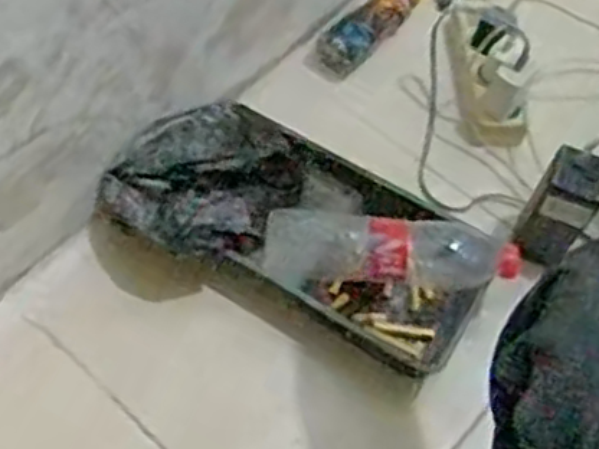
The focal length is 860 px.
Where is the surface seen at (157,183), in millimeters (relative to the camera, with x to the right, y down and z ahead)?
(-133, -38, 800)

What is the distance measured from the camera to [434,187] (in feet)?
3.05

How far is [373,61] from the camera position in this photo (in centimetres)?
100.8

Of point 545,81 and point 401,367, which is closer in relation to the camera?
point 401,367

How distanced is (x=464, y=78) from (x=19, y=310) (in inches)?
21.50

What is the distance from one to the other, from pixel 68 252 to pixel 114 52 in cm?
24.2

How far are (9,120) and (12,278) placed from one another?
0.21 meters

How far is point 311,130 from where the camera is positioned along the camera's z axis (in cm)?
94.3

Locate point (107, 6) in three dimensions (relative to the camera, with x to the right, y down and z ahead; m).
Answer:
(-0.155, -0.176, 0.681)

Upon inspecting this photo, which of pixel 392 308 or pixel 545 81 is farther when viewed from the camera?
pixel 545 81

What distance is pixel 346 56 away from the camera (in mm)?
994

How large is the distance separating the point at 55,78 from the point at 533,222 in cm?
45.1

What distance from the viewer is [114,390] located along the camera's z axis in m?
0.80

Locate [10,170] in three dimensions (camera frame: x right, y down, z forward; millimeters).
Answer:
(-245, -46, 718)

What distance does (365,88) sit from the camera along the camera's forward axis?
0.99 metres

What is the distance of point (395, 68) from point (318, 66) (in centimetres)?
9.5

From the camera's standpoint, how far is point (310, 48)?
978 mm

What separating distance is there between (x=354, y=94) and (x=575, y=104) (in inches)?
10.24

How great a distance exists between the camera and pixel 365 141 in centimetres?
95.6

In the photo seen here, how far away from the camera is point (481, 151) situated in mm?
966

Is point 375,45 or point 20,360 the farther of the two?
point 375,45
